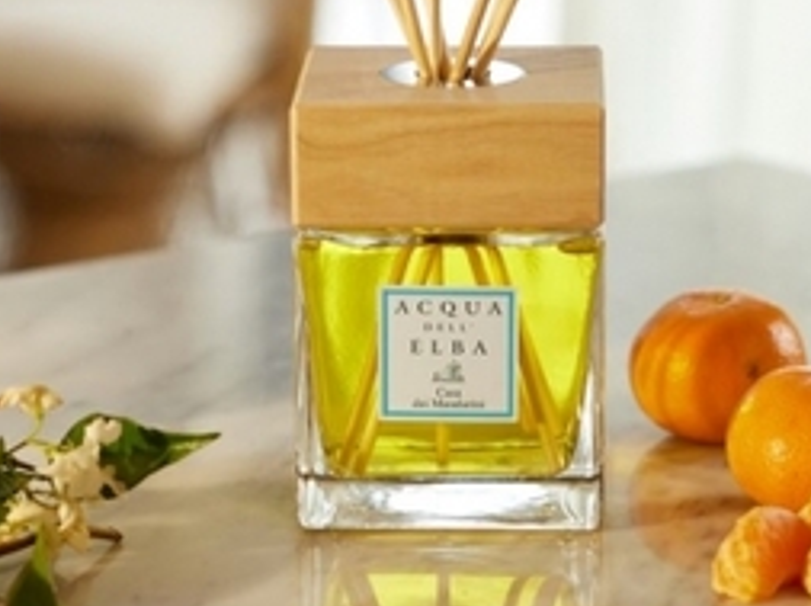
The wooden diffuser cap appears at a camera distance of 114.6 cm.
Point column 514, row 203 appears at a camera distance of 115.0 cm.
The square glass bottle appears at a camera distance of 115.1 cm.
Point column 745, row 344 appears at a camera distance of 125.6 cm.
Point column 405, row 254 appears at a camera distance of 116.1 cm.
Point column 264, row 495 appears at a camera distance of 123.0 cm.
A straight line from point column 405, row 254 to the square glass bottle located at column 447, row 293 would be 1.9 cm long.
